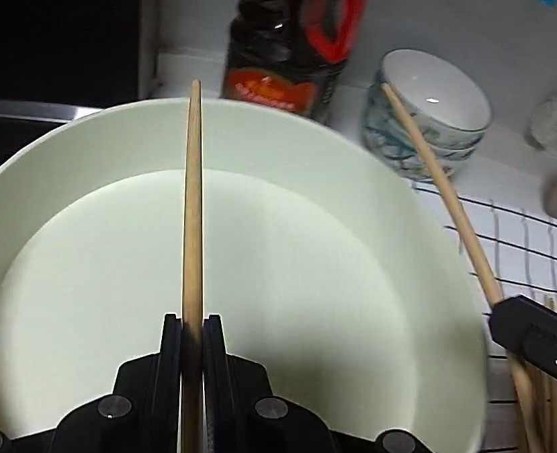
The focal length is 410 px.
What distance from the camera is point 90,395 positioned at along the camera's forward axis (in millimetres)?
185

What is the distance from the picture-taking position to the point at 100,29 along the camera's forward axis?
0.934 feet

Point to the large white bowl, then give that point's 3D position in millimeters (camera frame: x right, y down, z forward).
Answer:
(71, 204), at (-138, -15, 252)

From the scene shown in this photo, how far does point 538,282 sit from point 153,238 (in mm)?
376

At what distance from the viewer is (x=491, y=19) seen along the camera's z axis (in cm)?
35.9

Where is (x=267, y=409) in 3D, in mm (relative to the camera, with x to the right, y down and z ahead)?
(-1, 38, 81)

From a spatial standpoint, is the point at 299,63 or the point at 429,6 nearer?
the point at 299,63

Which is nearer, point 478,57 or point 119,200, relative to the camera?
point 119,200

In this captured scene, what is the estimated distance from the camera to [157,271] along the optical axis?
0.793 ft

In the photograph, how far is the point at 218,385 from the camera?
0.292 ft

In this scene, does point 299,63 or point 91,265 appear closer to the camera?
point 91,265

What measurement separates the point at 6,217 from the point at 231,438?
0.652 feet

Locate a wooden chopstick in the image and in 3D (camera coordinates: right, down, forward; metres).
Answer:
(193, 204), at (-0.033, -0.008, 0.156)

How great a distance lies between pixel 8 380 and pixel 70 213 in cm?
11.9

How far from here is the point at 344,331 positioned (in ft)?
0.824

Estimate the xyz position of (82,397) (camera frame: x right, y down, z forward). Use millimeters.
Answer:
(-97, 90, 183)

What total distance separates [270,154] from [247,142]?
0.019 m

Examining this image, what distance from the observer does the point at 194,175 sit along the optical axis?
0.166 metres

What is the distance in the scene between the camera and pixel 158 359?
0.308 ft
